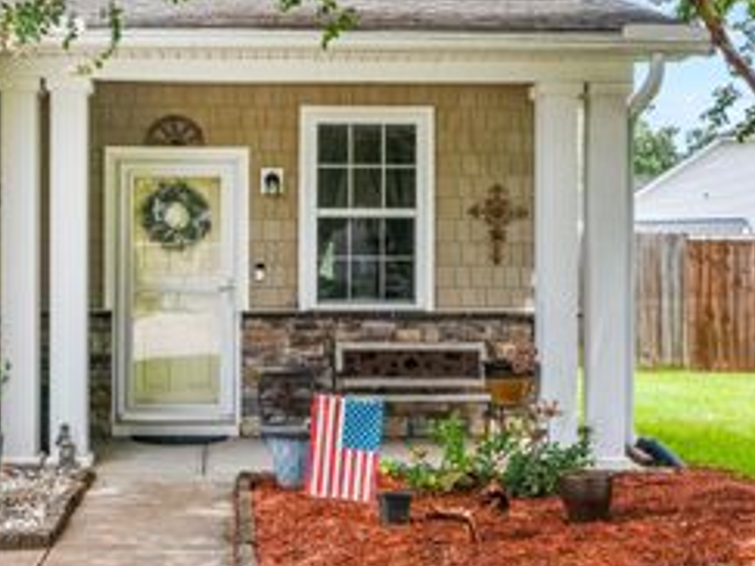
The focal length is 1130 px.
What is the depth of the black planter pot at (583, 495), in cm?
582.8
